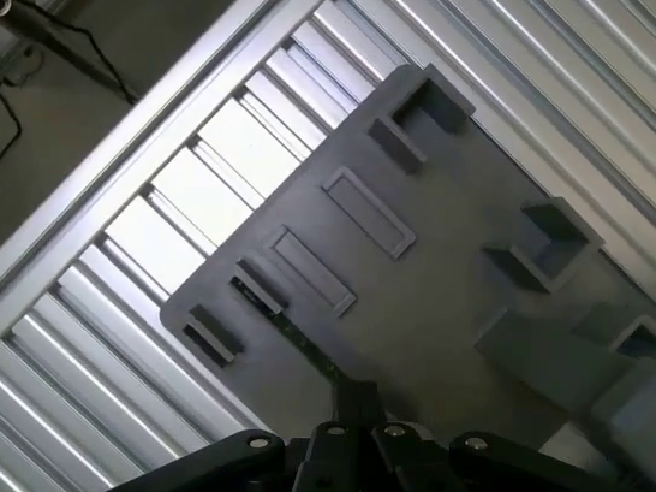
1. How far is the spot at pixel (x=195, y=421) from me, looking through this camera?
around 278 millimeters
2. How far is the tray @ (x=440, y=304) from me, looking through this camera?
around 274 millimeters
3. How far is the ram @ (x=294, y=336) from me, looking through this camera?
around 255 millimeters
